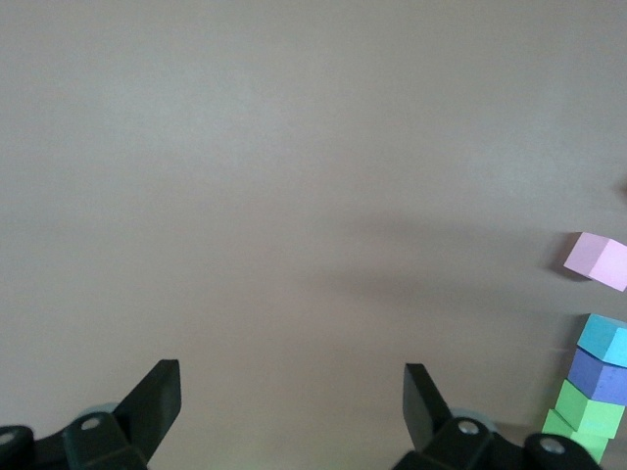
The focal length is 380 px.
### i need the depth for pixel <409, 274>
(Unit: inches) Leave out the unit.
24

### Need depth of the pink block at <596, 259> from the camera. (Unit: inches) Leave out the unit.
22

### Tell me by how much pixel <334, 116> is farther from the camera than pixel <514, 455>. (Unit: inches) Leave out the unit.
19

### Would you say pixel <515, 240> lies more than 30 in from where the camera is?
No

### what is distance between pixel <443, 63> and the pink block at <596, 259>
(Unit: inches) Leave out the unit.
15

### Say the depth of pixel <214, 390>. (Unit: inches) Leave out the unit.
26

